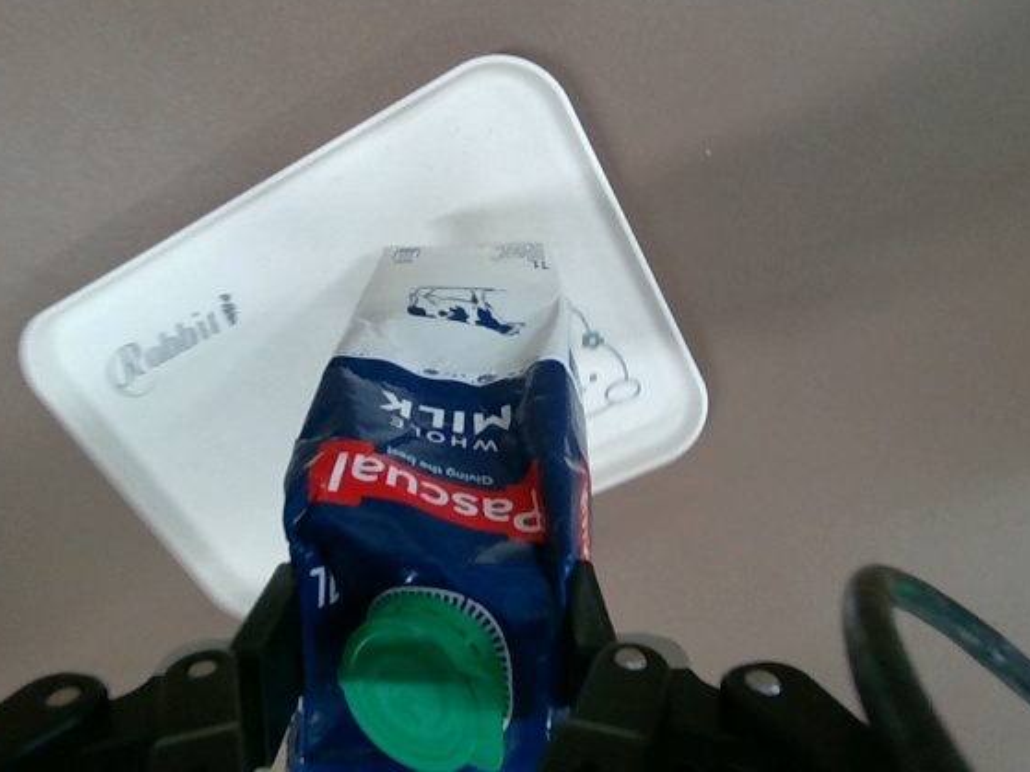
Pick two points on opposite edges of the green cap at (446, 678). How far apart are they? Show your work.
Actual size ≈ 3.2 cm
Edges: (338, 678), (509, 678)
Apparent size = 509 - 338 = 171 px
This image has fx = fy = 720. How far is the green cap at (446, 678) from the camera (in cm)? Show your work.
Distance from the camera = focal length · actual size / apparent size = 720 · 3.2 / 171 = 13.5 cm
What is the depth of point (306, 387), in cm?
37.0
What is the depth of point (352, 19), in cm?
30.5
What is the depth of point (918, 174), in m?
0.319
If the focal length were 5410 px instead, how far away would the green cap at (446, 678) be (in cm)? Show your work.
Distance from the camera = focal length · actual size / apparent size = 5410 · 3.2 / 171 = 101.2 cm
